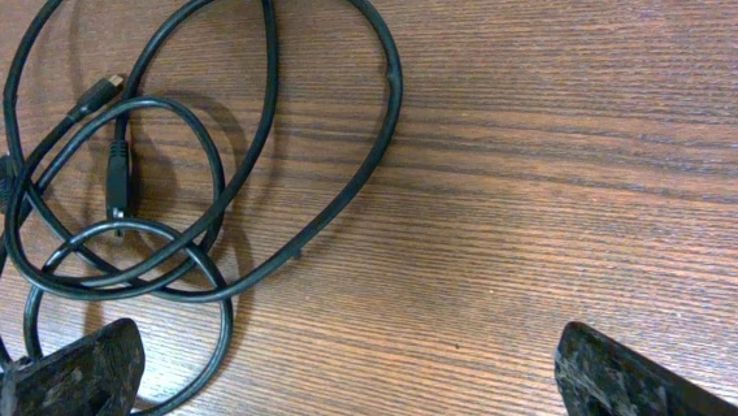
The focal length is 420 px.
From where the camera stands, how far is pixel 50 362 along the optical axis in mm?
70

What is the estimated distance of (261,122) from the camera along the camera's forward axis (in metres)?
0.20

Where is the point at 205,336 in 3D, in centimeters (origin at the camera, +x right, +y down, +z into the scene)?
(-7.8, 6.1, 19.8)

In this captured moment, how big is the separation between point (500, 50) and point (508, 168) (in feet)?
0.17

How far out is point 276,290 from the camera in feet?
0.63

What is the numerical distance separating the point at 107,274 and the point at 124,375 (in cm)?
12.5

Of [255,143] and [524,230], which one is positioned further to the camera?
[255,143]

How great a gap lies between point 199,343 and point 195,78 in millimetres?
137

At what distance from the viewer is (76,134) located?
0.22 m

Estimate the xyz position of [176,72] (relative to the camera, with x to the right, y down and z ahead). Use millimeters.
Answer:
(-107, -75, 226)

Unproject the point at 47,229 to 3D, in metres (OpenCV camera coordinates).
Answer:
(-0.185, 0.012, 0.234)

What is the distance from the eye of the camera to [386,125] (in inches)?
7.27

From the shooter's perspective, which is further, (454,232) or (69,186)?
(69,186)

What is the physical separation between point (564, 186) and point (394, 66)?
0.287ft

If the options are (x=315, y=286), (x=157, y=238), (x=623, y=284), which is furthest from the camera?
(x=157, y=238)

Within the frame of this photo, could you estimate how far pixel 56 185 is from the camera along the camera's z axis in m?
0.24

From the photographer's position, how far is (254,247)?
19.8 centimetres

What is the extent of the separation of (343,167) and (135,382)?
0.404 feet

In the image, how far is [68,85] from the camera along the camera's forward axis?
246 mm

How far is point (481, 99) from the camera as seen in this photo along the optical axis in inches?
7.14

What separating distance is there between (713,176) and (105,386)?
197 millimetres

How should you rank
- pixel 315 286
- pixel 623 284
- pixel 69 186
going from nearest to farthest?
pixel 623 284 → pixel 315 286 → pixel 69 186

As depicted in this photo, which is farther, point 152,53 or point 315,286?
point 152,53
